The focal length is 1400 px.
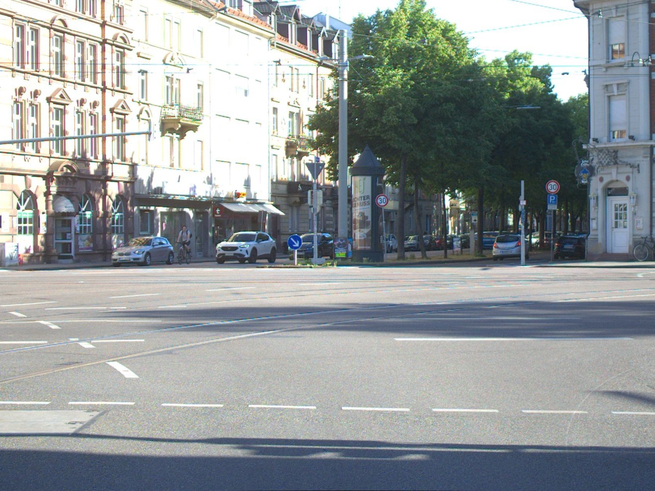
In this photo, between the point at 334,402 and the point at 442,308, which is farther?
the point at 442,308

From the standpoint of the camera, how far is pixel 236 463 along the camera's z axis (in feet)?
28.0

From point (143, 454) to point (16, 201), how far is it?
56403 mm

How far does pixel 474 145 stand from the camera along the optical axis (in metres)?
69.4

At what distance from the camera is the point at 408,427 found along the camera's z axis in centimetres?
1012

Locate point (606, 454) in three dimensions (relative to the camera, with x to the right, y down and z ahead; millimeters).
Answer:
(1817, 1351, 9120)

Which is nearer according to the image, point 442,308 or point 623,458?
point 623,458

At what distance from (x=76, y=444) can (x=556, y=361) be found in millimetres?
7029

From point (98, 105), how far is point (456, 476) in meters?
65.3

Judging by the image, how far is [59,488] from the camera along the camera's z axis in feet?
25.3

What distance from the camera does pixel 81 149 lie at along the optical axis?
69.7 meters

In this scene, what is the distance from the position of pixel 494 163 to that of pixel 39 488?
6814 centimetres

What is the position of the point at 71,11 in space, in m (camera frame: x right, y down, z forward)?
(-12.56, -11.40, 68.91)

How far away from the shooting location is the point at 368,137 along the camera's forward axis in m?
70.1

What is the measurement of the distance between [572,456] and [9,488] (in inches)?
139

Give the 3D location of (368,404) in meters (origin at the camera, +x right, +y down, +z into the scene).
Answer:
(0.33, 1.27, 11.22)

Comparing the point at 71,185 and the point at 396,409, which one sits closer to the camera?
the point at 396,409

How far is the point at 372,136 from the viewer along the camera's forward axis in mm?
71308

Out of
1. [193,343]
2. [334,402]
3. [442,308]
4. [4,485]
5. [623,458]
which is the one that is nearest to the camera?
[4,485]

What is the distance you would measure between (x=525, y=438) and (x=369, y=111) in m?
59.3

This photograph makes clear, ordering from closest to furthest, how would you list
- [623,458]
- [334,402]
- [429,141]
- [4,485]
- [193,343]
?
[4,485] < [623,458] < [334,402] < [193,343] < [429,141]

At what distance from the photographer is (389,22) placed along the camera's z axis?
7050cm

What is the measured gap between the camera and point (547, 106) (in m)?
78.9
